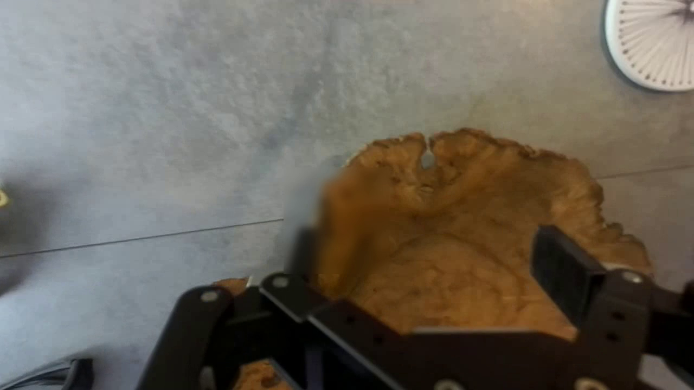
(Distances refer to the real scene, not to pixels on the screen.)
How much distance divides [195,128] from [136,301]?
14.5cm

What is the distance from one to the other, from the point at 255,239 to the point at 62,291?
15.3 centimetres

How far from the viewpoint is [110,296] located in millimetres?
304

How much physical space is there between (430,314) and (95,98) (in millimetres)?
282

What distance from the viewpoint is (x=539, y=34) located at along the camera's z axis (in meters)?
0.26

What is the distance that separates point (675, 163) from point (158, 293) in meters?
0.40

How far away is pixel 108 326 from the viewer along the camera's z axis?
0.31 m

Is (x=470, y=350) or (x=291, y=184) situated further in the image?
(x=291, y=184)

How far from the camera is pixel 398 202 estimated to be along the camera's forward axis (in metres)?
0.25

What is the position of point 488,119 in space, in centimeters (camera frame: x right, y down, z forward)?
(9.7, -5.4, 27.8)

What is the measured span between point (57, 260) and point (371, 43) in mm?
277

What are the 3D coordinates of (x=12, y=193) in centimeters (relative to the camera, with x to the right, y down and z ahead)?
(-23.6, -0.3, 28.0)

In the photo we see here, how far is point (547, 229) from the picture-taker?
150 mm

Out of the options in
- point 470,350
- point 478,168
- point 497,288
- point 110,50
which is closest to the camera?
point 470,350

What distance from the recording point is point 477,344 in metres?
0.09

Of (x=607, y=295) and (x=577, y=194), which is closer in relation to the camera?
(x=607, y=295)

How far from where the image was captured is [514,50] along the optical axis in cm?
26.6

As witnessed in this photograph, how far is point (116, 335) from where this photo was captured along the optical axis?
314mm

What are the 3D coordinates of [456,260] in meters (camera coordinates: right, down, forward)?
(0.079, 0.047, 0.291)

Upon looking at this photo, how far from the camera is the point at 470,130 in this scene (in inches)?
9.04

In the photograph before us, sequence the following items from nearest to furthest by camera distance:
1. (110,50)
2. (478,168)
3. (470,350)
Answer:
(470,350)
(478,168)
(110,50)

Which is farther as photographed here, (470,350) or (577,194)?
(577,194)

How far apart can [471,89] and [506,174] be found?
0.07m
